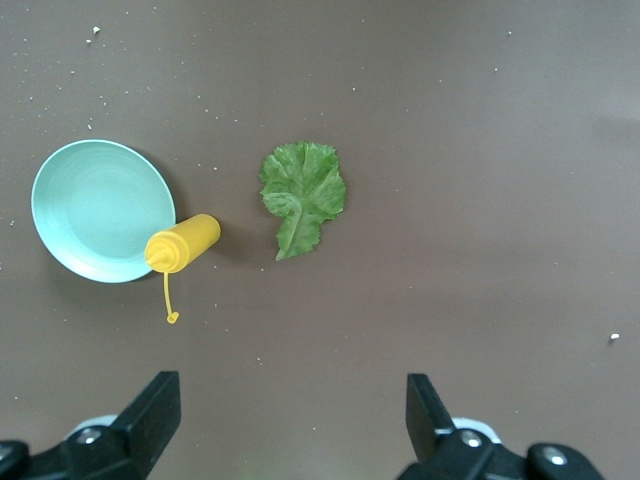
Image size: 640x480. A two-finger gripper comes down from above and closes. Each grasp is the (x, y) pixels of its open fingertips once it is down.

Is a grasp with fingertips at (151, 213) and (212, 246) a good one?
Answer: No

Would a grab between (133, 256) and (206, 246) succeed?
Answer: Yes

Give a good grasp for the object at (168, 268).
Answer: [[160, 224], [180, 276]]

